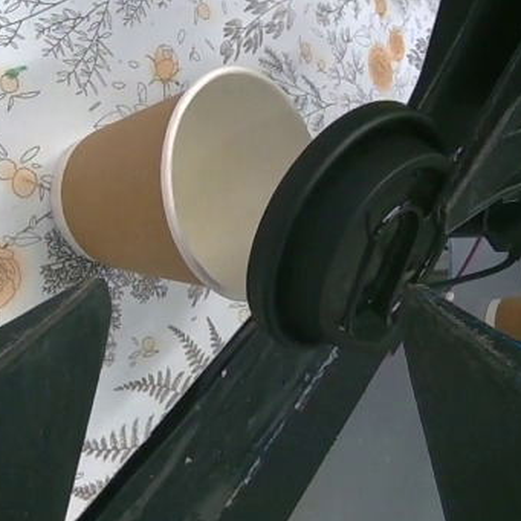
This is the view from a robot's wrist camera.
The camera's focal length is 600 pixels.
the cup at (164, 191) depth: 8in
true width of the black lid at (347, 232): 3in
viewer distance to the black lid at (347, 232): 7in
